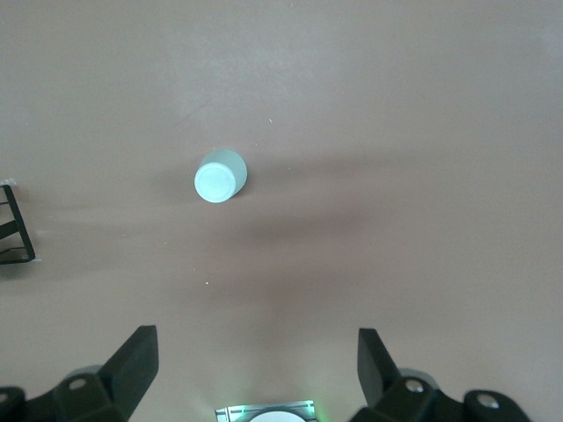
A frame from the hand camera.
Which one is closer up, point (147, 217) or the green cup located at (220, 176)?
The green cup located at (220, 176).
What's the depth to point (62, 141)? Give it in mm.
524 mm.
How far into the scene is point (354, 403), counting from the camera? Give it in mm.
688 mm.
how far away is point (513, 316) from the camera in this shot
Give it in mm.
635 mm.
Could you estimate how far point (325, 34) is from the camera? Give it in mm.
487 mm.
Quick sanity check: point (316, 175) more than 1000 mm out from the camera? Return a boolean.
False
